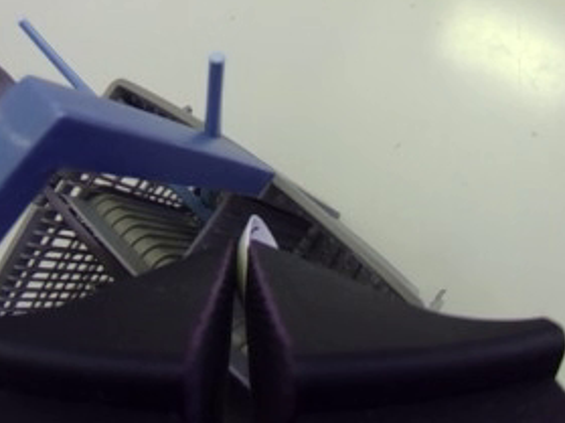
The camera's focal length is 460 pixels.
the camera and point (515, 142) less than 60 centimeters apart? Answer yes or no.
Yes.
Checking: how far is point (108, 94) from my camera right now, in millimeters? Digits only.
174
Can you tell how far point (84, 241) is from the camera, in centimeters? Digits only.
18.9
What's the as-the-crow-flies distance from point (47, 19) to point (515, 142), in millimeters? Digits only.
405
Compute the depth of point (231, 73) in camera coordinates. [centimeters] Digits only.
29.5
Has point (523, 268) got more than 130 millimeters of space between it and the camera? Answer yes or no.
Yes.
